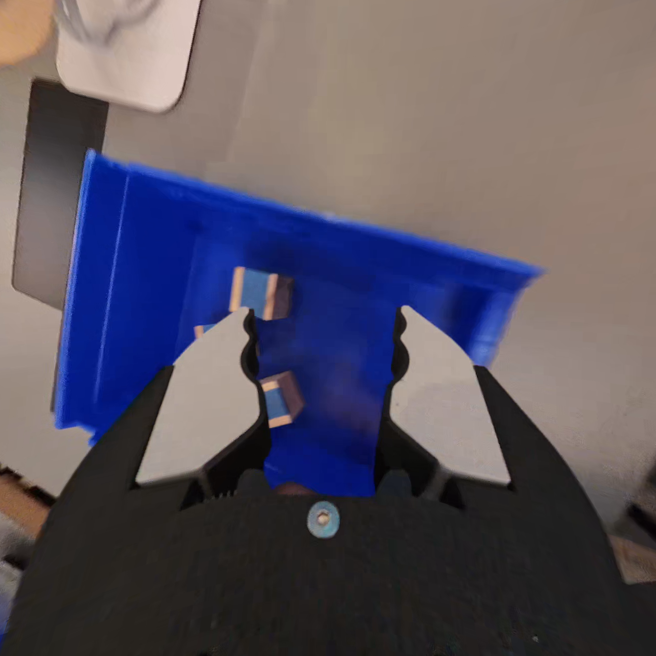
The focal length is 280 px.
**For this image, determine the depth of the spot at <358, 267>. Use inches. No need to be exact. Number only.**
10

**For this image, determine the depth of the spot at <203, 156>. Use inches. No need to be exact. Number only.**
11

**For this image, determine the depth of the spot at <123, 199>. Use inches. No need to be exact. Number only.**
8

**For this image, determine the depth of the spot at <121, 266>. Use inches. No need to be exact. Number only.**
9

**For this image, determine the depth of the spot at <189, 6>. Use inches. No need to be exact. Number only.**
10

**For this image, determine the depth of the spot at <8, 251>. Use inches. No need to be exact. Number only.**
14

